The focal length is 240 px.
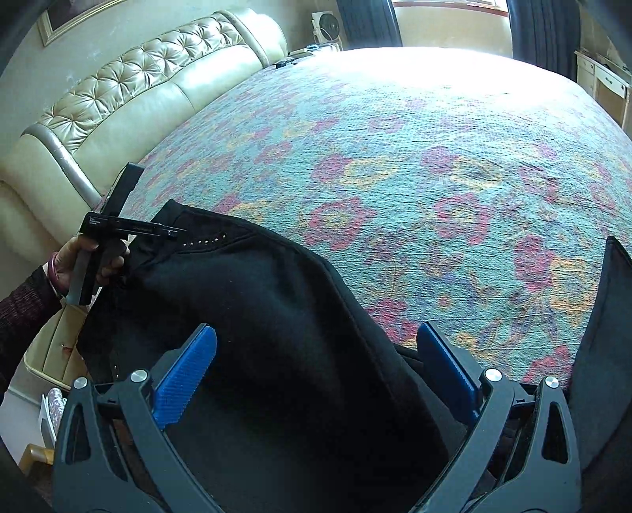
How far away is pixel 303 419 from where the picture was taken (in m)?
0.141

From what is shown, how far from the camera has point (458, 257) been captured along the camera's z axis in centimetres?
21.1

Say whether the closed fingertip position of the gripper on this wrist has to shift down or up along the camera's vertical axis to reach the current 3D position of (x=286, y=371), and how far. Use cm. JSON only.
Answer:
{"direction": "down", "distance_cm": 4.9}

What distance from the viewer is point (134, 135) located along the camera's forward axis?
773 millimetres

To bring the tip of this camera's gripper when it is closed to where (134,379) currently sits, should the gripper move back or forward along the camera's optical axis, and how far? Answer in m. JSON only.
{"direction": "back", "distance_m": 0.071}

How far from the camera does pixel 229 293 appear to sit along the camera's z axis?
0.216m

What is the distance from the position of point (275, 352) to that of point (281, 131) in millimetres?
470

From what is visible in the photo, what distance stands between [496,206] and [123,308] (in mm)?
514

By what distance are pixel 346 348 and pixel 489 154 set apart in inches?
13.52

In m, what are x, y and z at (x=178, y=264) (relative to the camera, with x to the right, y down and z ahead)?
(-0.175, 0.016, 0.275)

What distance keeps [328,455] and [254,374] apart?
0.274ft

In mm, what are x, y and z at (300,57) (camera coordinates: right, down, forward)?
(-120, -1357, 1322)

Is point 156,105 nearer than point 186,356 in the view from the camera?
No

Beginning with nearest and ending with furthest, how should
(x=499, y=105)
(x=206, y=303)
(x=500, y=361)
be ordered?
(x=500, y=361) < (x=206, y=303) < (x=499, y=105)

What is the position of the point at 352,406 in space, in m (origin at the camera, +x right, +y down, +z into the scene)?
(0.022, 0.100, 0.137)

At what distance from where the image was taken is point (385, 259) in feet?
0.767

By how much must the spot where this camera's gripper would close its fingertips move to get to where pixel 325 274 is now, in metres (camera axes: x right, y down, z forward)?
(0.006, -0.018, 0.075)

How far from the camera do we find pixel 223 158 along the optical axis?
50.4 centimetres

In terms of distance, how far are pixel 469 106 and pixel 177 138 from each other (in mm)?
994

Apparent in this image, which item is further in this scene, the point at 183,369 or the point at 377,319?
the point at 377,319

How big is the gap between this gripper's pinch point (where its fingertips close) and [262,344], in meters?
0.074

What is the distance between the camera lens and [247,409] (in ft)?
0.510

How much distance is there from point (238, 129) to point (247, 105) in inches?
9.51

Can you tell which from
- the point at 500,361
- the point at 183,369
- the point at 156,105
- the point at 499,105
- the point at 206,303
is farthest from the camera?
the point at 156,105

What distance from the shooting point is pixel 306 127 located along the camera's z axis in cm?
47.2

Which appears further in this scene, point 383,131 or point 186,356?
point 383,131

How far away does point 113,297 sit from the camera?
279 mm
